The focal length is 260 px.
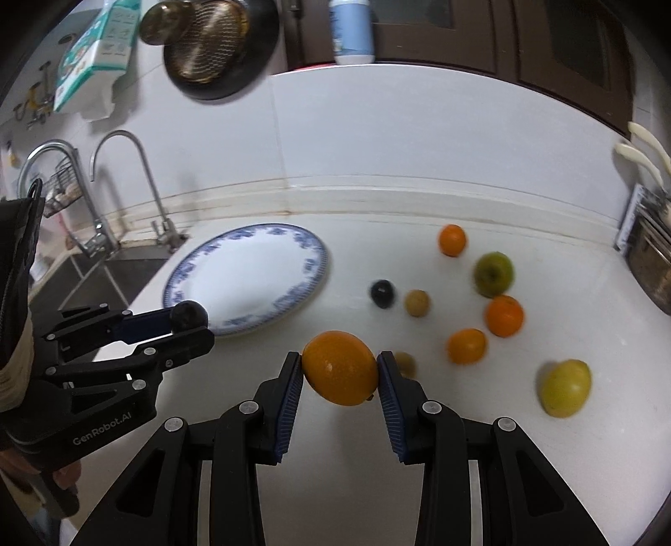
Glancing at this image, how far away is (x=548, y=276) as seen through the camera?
27.1 cm

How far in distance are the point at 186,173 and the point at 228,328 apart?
384 millimetres

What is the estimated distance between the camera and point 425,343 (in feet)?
0.723

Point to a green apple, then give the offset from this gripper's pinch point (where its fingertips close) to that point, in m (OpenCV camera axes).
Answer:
(494, 274), offset (0.159, -0.051, 0.103)

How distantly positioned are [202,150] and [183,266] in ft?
0.769

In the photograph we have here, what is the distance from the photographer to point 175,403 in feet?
0.601

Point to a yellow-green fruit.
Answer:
(565, 387)

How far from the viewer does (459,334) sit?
0.196 m

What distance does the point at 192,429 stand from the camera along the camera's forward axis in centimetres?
6.4

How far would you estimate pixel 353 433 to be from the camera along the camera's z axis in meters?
0.166

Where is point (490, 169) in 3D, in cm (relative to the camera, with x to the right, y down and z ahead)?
(24.3, -19.0, 33.1)

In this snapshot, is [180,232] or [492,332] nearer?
[492,332]

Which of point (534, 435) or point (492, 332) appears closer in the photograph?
point (534, 435)

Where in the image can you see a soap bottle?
(352, 30)

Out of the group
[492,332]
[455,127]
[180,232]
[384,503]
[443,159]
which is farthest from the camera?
[180,232]

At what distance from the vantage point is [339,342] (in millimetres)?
111

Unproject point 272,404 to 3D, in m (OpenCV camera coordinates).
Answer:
(-0.022, 0.038, 0.078)

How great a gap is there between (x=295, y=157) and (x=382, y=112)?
0.515ft

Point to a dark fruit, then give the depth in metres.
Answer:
(188, 315), 0.154 metres

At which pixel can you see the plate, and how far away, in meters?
(247, 276), 0.306 meters

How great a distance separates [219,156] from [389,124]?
29.9cm

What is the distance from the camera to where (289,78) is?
11.32 inches
